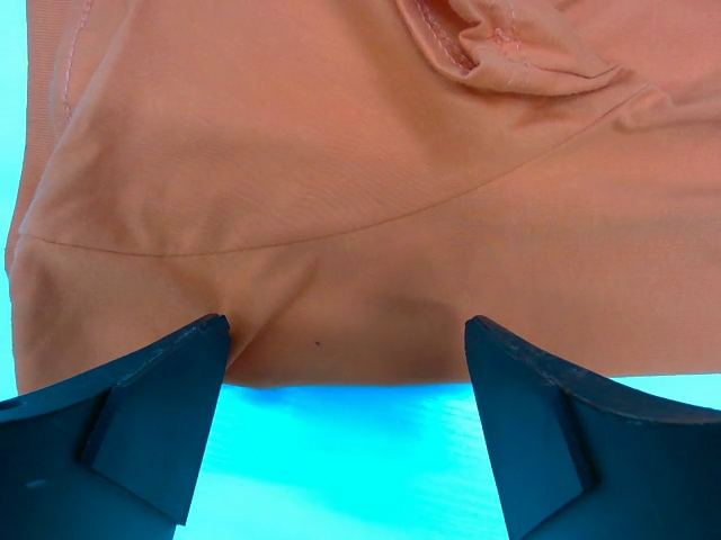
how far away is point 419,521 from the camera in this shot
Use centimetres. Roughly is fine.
17
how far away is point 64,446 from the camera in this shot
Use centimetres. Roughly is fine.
7
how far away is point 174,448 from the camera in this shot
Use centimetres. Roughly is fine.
11
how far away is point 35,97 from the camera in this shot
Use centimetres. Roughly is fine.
16
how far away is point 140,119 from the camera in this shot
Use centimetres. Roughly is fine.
15
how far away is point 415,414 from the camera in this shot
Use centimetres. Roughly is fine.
17
